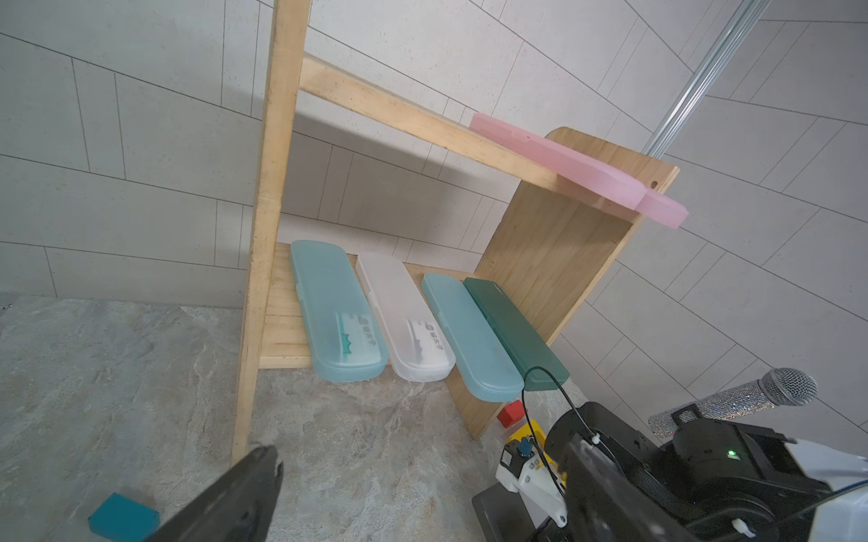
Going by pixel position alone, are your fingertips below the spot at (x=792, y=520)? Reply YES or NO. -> NO
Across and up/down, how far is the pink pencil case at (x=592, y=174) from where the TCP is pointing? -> 13.6 cm right, 5.3 cm up
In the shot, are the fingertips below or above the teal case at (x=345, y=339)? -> below
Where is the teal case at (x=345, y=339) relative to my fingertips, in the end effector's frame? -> 7.4 cm left, 8.8 cm down, 17.5 cm forward
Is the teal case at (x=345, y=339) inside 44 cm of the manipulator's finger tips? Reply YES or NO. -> YES
